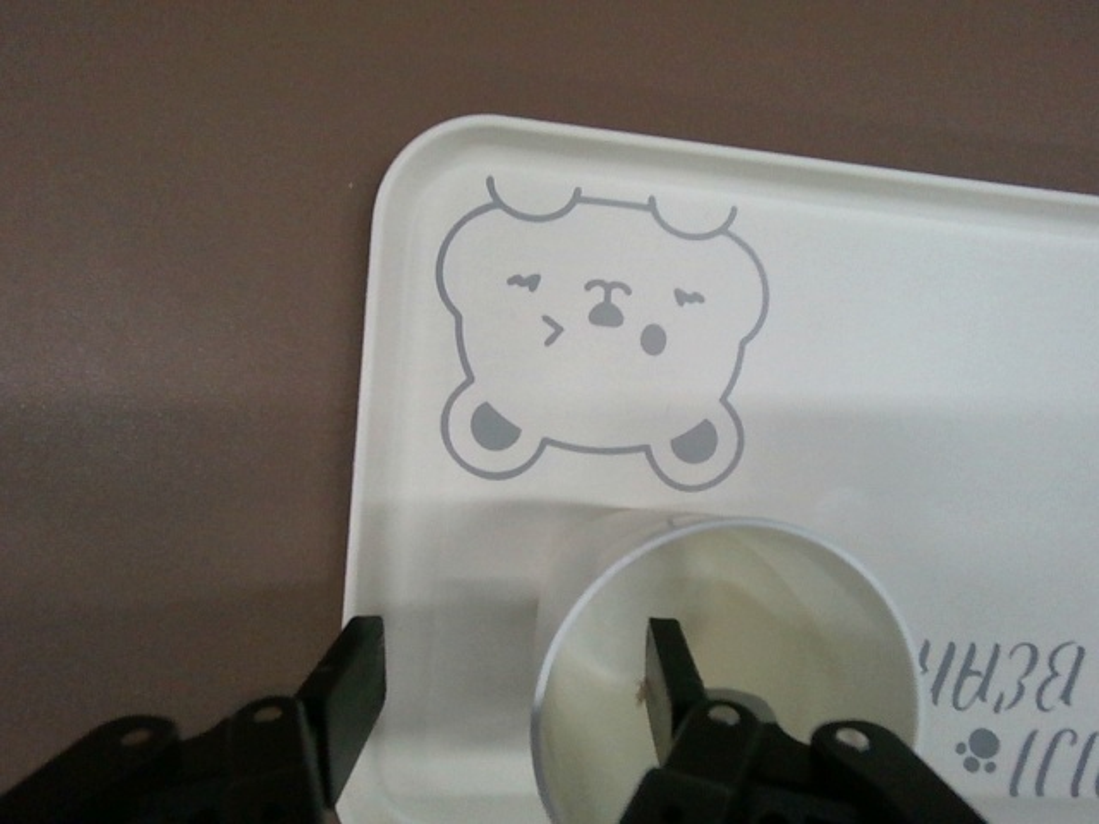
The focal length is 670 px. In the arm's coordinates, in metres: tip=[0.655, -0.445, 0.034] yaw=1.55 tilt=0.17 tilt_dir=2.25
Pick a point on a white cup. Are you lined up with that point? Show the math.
White cup: at (783, 617)
Spot straight below the gripper: (513, 670)
Offset right in the picture ≈ 0.076 m
Offset up in the picture ≈ 0.007 m
Picture right, in the arm's axes = (cos(yaw), sin(yaw)) = (cos(1.55), sin(1.55)) = (0.021, 1.000)
Picture up, in the arm's axes = (-sin(yaw), cos(yaw)) = (-1.000, 0.021)
Move = offset right * picture right + offset up * picture up = 0.076 * (0.021, 1.000) + 0.007 * (-1.000, 0.021) = (-0.005, 0.076) m
New position = tip + move = (0.655, -0.445) + (-0.005, 0.076) = (0.650, -0.369) m
Distance to move = sqrt((-0.005)^2 + 0.076^2) = 0.076 m
Lined up (within 0.02 m)? 0.076 >= 0.02, so no
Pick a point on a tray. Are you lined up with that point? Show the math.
Tray: at (615, 321)
Spot straight below the gripper: (513, 670)
Offset right in the picture ≈ 0.035 m
Offset up in the picture ≈ 0.093 m
Picture right, in the arm's axes = (cos(yaw), sin(yaw)) = (cos(1.55), sin(1.55)) = (0.021, 1.000)
Picture up, in the arm's axes = (-sin(yaw), cos(yaw)) = (-1.000, 0.021)
Move = offset right * picture right + offset up * picture up = 0.035 * (0.021, 1.000) + 0.093 * (-1.000, 0.021) = (-0.092, 0.037) m
New position = tip + move = (0.655, -0.445) + (-0.092, 0.037) = (0.563, -0.408) m
Distance to move = sqrt((-0.092)^2 + 0.037^2) = 0.099 m
Lined up (within 0.02 m)? 0.099 >= 0.02, so no
